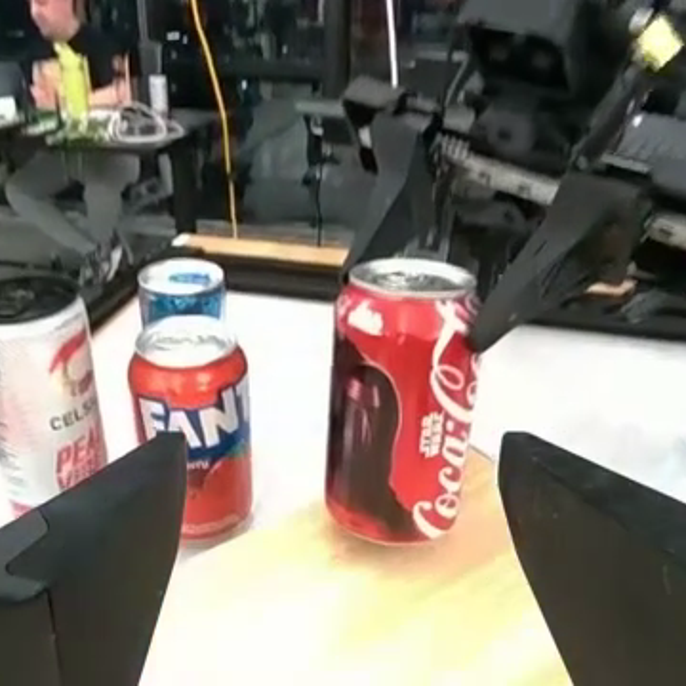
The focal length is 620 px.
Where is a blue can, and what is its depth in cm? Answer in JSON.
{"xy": [178, 292], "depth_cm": 36.1}
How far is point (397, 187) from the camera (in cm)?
28.6
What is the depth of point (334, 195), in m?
3.395
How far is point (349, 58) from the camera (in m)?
1.046
